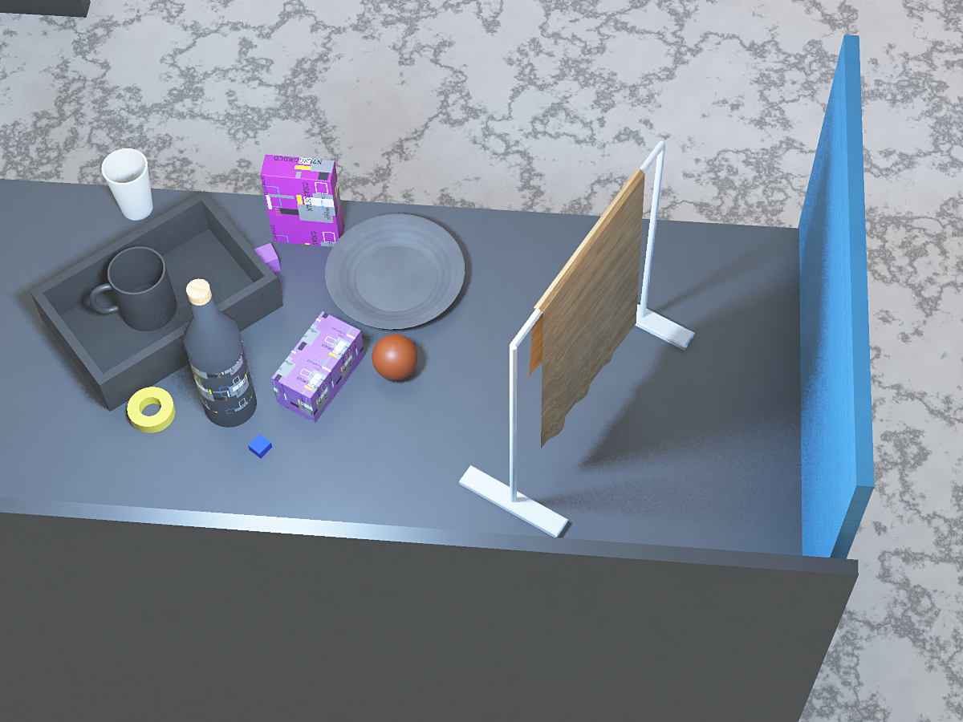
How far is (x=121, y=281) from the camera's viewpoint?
2551 millimetres

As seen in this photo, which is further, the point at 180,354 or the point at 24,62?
the point at 24,62

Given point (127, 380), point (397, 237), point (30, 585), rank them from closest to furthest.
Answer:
point (30, 585)
point (127, 380)
point (397, 237)

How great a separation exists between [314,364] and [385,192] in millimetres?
1357

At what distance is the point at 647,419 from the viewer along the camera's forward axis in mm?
2467

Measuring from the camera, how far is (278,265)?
2600 mm

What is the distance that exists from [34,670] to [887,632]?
61.49 inches

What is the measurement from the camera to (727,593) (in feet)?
6.809

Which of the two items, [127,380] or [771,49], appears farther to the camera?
[771,49]

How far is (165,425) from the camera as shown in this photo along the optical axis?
97.17 inches

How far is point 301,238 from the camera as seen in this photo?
2624 millimetres

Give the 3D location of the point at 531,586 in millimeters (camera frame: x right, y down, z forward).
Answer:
(61, 275, 2108)

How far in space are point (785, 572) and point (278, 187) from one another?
0.966 meters

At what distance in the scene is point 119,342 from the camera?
2.546m

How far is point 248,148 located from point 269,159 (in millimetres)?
1330

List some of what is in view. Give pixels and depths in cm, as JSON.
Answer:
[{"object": "box", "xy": [318, 367], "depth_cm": 243.8}, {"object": "bottle", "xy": [217, 360], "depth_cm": 231.8}]

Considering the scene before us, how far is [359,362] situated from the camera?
8.281ft

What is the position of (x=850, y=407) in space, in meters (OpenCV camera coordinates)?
(0.432, 0.055, 2.018)
